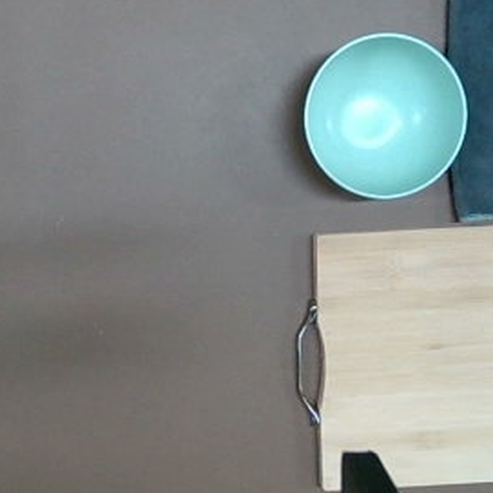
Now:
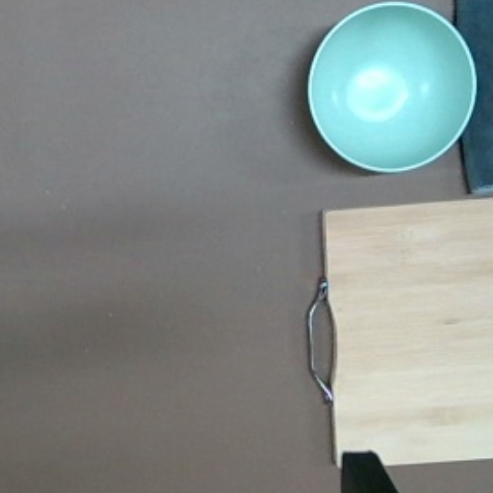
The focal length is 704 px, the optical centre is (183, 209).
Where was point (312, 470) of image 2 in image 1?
[298, 491]
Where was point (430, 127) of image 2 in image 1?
[421, 156]
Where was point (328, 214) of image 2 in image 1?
[320, 238]
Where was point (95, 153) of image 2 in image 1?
[91, 171]
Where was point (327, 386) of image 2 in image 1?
[314, 409]
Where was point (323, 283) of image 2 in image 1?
[313, 306]
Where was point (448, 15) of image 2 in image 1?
[440, 47]
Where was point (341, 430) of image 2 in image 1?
[327, 452]
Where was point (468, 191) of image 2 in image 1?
[456, 219]
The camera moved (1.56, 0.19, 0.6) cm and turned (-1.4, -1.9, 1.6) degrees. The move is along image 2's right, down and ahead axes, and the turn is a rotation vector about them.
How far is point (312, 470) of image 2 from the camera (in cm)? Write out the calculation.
Same point in image 1: (298, 491)
Lens distortion: small
With the camera's turn undone = (298, 491) rotated by (1.4, 1.9, -1.6) degrees = (328, 469)
Disparity in x = 328 - 312 = 16 px
Pixels from centre = 328 - 183 = 145 px
Depth = (focal length * move right - pixels from centre * move ahead) / disparity = (704 * 1.56 - 145 * 0.6) / 16 = (1098.24 - 87) / 16 = 1011.24 / 16 = 63.2 cm
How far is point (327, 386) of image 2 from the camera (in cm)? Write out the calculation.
Same point in image 1: (314, 409)
Lens distortion: small
With the camera's turn undone = (314, 409) rotated by (1.4, 1.9, -1.6) degrees = (343, 388)
Disparity in x = 343 - 327 = 16 px
Pixels from centre = 343 - 183 = 160 px
Depth = (focal length * move right - pixels from centre * move ahead) / disparity = (704 * 1.56 - 160 * 0.6) / 16 = (1098.24 - 96) / 16 = 1002.24 / 16 = 62.6 cm
